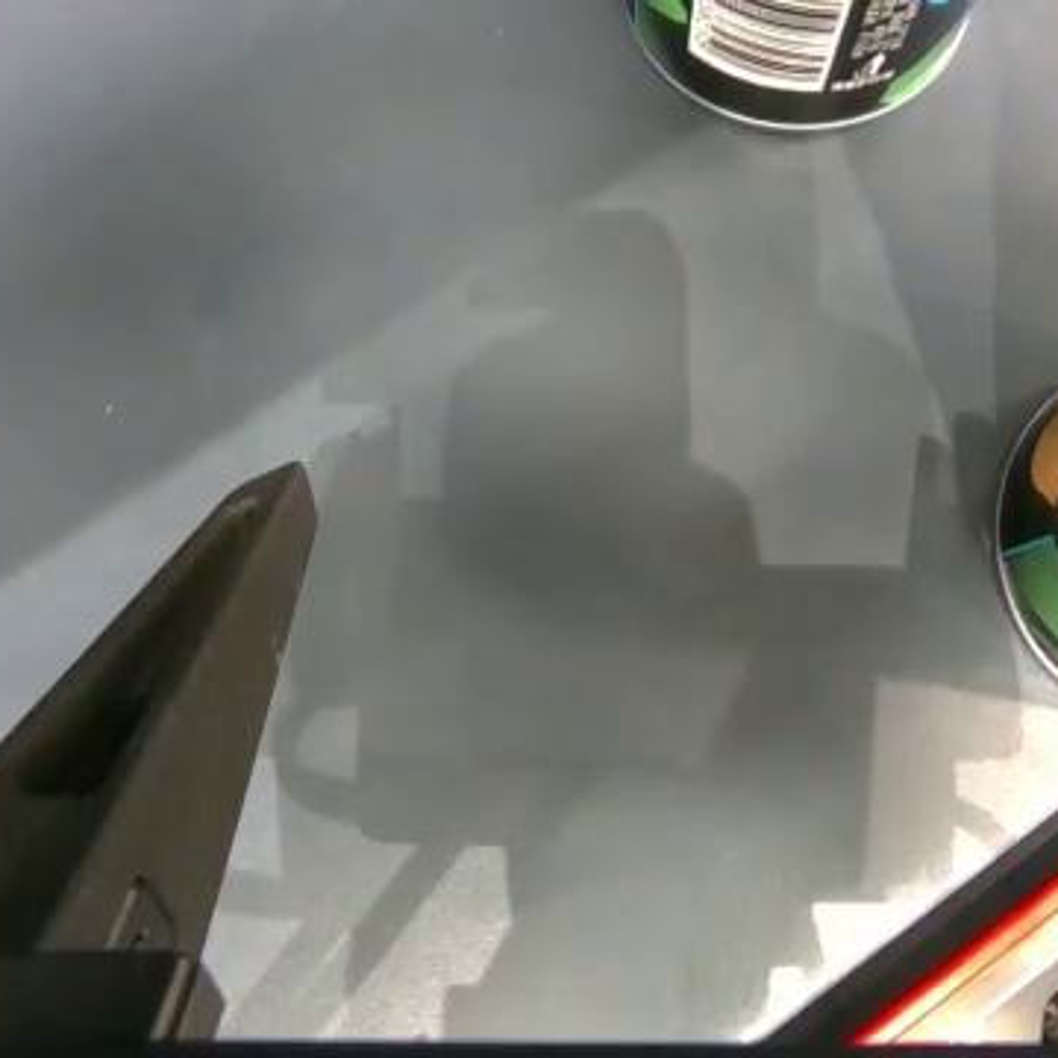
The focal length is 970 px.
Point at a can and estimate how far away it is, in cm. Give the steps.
Pixel: (792, 63)
Opposite edges: (656, 66), (944, 66)
Span in pixels = 944 - 656 = 288 px
Physical span ≈ 5.3 cm
Depth = focal length * physical span / span in pixels = 970 * 5.3 / 288 = 17.9 cm
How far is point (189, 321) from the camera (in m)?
0.182
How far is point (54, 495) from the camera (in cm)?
17.6
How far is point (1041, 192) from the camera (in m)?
0.181
